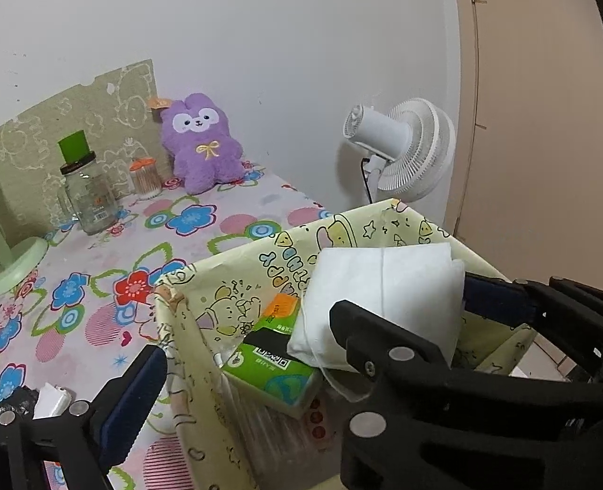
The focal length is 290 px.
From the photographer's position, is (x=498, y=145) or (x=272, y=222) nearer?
(x=272, y=222)

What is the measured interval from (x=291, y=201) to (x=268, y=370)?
32.5 cm

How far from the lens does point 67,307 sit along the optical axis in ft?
0.930

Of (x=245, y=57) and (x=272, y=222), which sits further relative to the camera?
(x=245, y=57)

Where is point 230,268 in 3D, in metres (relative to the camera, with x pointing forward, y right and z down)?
(0.183, -0.046, 0.015)

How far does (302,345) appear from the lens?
148mm

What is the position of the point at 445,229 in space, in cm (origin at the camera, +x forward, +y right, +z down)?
(126.2, 68.6, -8.5)

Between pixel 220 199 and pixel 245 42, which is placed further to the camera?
pixel 245 42

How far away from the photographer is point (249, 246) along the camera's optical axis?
187mm

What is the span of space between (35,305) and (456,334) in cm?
50.0

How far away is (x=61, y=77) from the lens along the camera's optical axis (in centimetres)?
35.4

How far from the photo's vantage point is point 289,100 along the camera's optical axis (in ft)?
2.179

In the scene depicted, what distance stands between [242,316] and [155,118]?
0.526 m

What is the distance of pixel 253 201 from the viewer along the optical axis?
0.457m

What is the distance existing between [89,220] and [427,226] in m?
0.508

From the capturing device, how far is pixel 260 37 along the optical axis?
544mm

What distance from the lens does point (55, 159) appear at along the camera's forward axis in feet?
1.402

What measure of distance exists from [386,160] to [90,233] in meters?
0.686

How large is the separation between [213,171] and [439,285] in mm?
461

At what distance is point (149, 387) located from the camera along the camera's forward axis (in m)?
0.084

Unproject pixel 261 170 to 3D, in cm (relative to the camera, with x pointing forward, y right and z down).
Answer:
(56.5, -7.8, -14.9)

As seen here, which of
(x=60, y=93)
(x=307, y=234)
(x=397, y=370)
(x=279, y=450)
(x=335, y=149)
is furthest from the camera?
(x=335, y=149)

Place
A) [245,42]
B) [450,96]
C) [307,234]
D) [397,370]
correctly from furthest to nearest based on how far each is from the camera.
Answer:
[450,96] > [245,42] > [307,234] > [397,370]
